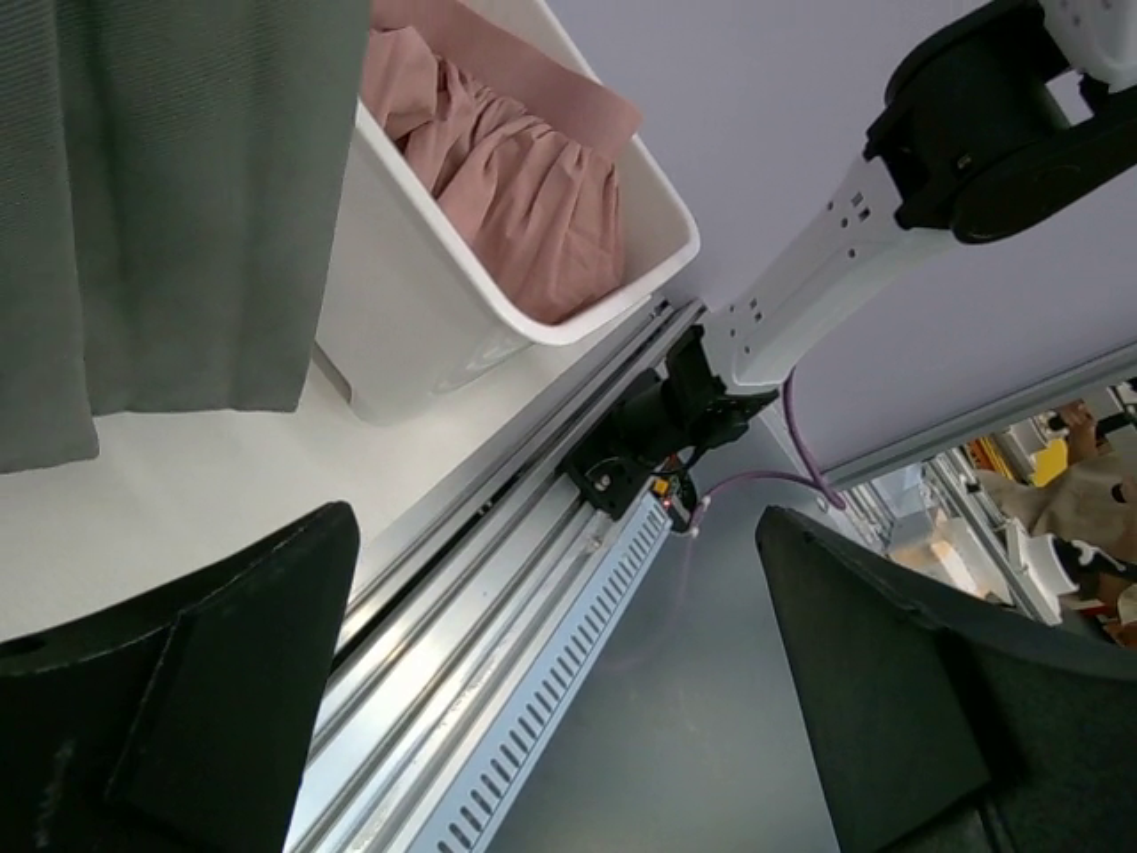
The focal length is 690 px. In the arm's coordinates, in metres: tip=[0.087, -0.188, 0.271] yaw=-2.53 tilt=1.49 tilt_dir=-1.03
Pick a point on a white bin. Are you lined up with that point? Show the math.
White bin: at (416, 320)
Spot straight below the gripper: (175, 716)
Offset right in the image ≈ 0.032 m
Offset up in the image ≈ 0.188 m
Image right, in the arm's axes = (cos(yaw), sin(yaw)) = (cos(-2.53), sin(-2.53)) = (-0.819, -0.574)
Image up, in the arm's axes = (-sin(yaw), cos(yaw)) = (0.574, -0.819)
Move = offset right × image right + offset up × image up = 0.032 × (-0.819, -0.574) + 0.188 × (0.574, -0.819) = (0.082, -0.172) m
Goal = tip + move = (0.087, -0.188) + (0.082, -0.172) = (0.169, -0.360) m
Distance to move = √(0.082² + (-0.172)²) = 0.191 m
Lined up (within 0.02 m)? 0.191 ≥ 0.02, so no
